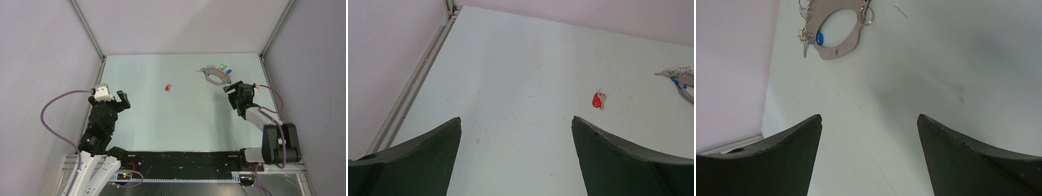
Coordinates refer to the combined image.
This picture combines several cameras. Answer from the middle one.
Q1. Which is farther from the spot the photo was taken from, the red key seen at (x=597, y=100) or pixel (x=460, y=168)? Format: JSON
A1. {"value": "red key seen at (x=597, y=100)"}

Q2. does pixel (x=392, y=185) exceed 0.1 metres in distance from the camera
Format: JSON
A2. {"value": false}

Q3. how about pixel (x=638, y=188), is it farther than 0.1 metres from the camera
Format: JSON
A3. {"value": false}

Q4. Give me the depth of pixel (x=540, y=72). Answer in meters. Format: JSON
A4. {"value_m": 0.523}

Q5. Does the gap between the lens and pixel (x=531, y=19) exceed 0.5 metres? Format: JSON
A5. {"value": true}

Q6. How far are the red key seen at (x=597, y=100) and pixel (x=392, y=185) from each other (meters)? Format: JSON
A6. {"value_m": 0.492}

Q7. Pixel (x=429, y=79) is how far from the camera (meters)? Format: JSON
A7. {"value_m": 0.469}

